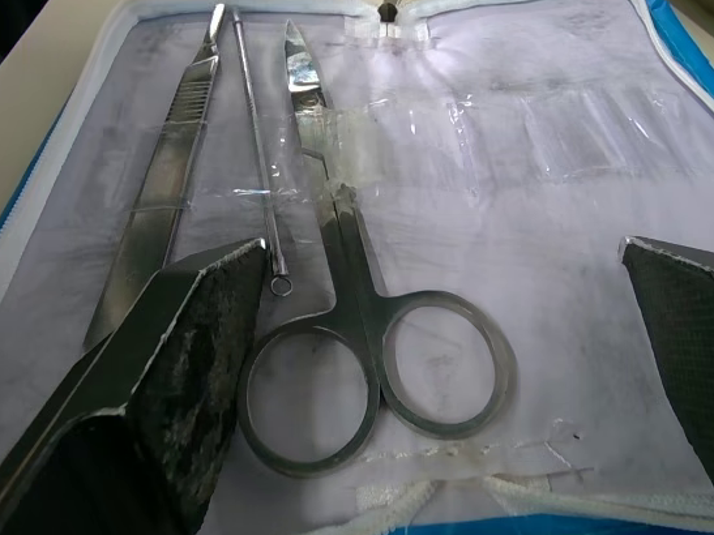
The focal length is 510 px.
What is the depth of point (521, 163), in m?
0.121
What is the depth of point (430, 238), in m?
0.108
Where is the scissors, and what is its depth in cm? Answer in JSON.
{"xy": [362, 316], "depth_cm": 9.7}
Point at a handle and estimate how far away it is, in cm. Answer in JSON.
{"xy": [319, 325], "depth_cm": 9.6}
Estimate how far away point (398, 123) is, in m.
0.129
